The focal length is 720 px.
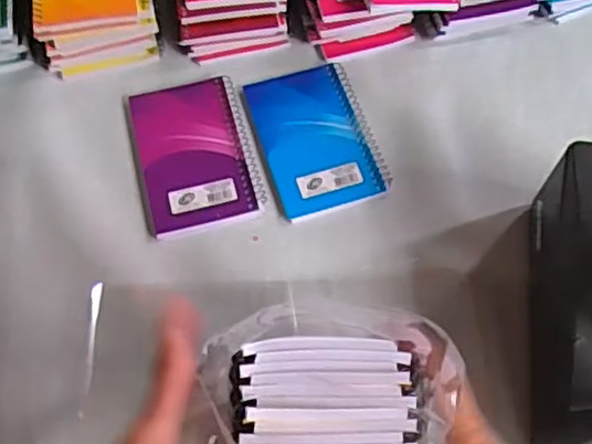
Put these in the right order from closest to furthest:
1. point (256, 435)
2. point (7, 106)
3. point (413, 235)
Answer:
point (256, 435) → point (413, 235) → point (7, 106)

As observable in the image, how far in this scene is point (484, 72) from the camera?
2.052 feet

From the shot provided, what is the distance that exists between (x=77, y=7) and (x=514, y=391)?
45.6 centimetres

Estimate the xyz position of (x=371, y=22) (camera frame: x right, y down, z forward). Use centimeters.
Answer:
(6.5, -17.2, 61.7)

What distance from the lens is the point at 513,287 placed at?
520 millimetres

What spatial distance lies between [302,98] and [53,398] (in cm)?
30.0

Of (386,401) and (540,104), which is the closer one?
(386,401)

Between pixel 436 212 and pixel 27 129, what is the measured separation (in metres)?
0.339

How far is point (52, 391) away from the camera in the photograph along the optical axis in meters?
0.492

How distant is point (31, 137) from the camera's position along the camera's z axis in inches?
23.27

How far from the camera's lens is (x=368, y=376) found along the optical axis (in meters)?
0.366

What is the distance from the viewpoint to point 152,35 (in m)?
0.624

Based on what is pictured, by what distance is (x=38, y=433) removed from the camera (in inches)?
19.04

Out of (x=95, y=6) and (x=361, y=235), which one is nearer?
(x=361, y=235)

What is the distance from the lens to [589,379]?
42.6 centimetres

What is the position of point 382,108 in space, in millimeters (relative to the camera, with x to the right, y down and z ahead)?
(72, -94, 595)

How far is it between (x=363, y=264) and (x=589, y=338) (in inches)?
6.81

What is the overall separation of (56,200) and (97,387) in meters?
0.159

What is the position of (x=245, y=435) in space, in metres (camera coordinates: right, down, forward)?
(-0.024, 0.104, 0.350)

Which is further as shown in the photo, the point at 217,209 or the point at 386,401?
the point at 217,209

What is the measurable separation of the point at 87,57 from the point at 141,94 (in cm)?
5.5

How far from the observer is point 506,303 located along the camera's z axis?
0.514 m

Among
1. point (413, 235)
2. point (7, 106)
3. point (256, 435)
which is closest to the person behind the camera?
point (256, 435)
